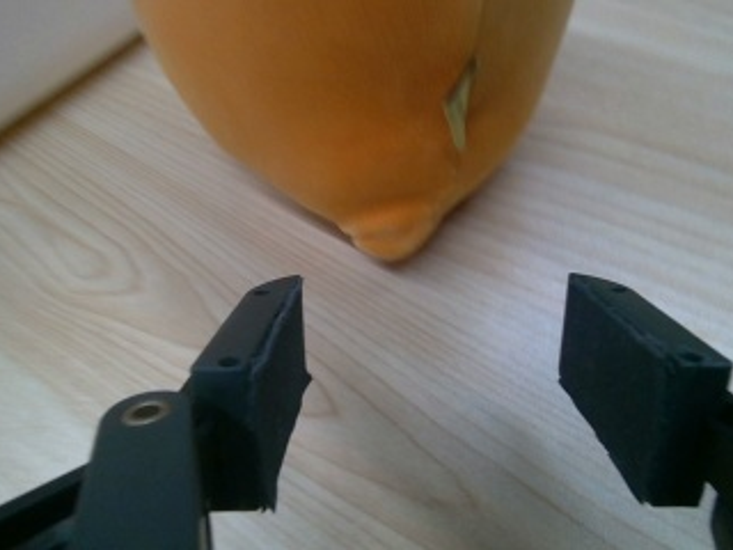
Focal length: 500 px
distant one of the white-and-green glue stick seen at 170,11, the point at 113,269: not in view
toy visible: true
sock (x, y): sock not found
